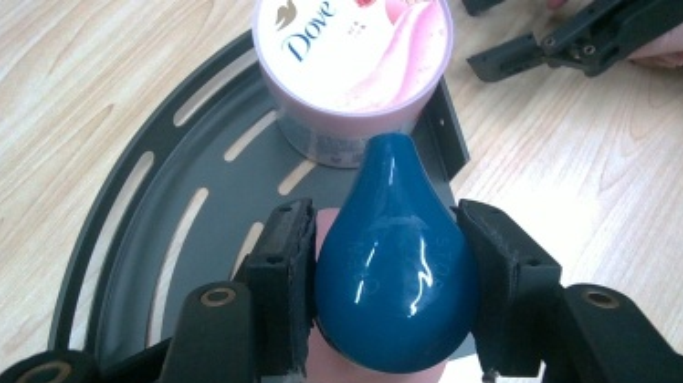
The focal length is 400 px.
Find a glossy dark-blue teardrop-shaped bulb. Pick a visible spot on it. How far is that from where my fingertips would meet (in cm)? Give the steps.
Where the fingertips would meet: at (382, 245), depth ≈ 11.4 cm
Glossy dark-blue teardrop-shaped bulb: at (395, 294), depth ≈ 8.6 cm
Forward = object depth − fingertip depth = 8.6 − 11.4 = -2.8 cm
Right of the fingertips ≈ 0.0 cm
Down from the fingertips ≈ 0.9 cm
Total distance = √(forward² + right² + down²) = √((-2.8)² + 0.0² + 0.9²) = 2.9 cm
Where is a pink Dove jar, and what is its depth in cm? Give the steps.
Location: (355, 53)
Edges: (267, 83), (435, 83)
Apparent size = 435 − 267 = 168 px
Actual size ≈ 7.8 cm
Distance = focal length × actual size / apparent size = 400 × 7.8 / 168 = 18.6 cm
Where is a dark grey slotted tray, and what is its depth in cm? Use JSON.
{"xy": [185, 148], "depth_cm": 24.3}
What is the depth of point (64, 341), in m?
0.189
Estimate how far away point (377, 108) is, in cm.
18.0
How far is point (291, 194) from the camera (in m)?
0.242
